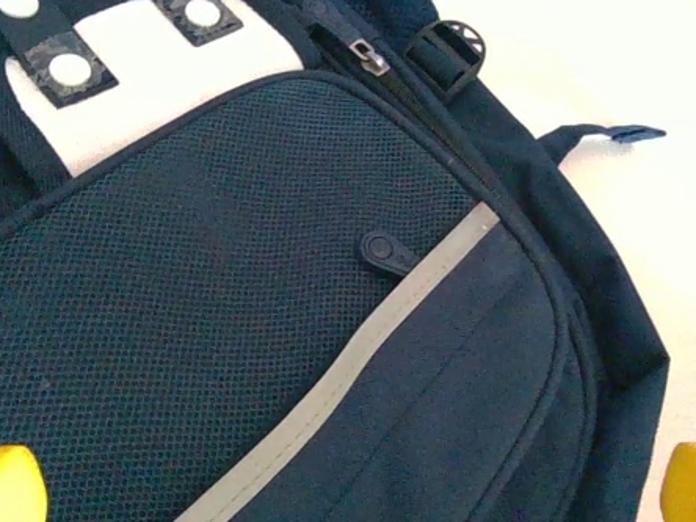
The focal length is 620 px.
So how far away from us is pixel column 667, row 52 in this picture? Approx. 16.3in
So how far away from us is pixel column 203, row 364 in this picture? Approx. 7.1in
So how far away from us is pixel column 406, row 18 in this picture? Approx. 11.2in
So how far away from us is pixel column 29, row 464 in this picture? Approx. 3.6in
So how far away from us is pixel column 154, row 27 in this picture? Approx. 9.2in
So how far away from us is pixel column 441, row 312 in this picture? Approx. 8.1in
